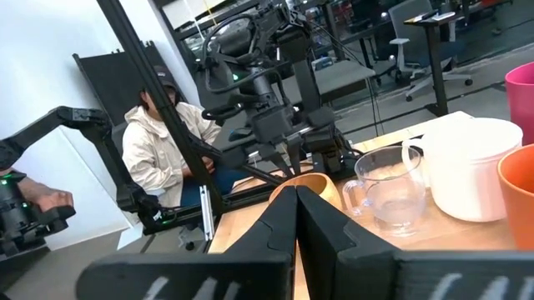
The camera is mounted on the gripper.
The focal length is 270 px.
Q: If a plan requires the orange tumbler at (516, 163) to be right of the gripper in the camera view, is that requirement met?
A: yes
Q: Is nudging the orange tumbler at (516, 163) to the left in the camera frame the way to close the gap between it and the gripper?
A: yes
